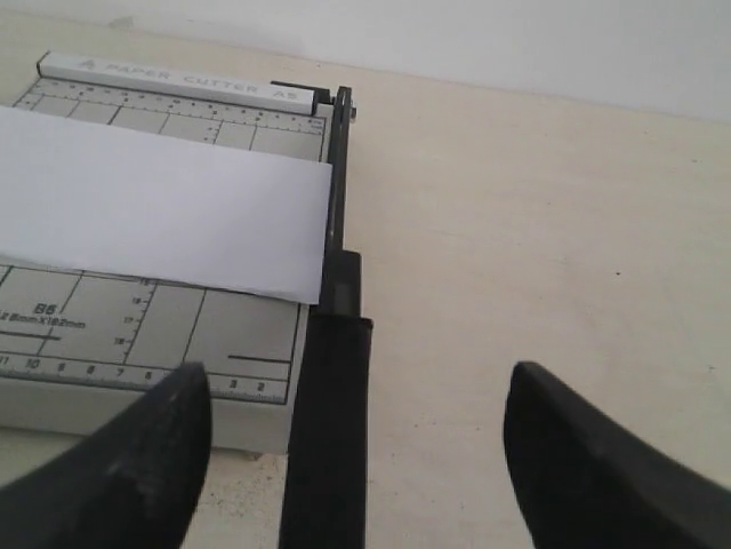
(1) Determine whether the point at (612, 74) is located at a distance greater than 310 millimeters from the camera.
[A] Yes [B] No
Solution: [A]
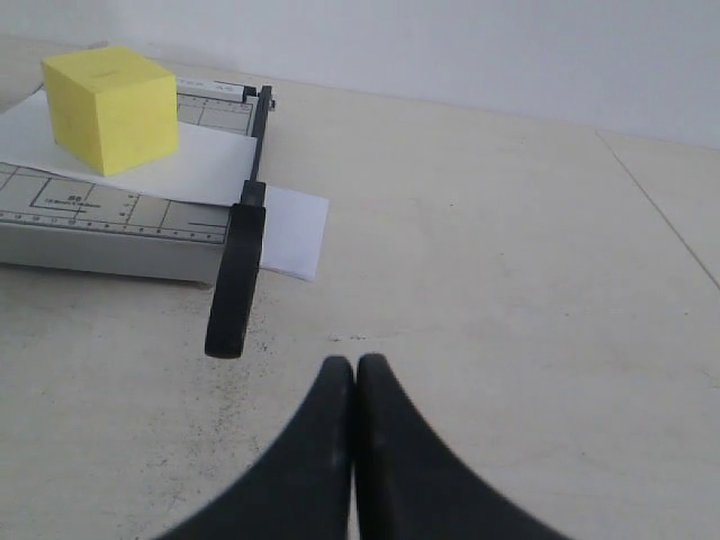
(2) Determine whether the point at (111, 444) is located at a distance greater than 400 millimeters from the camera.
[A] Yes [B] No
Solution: [B]
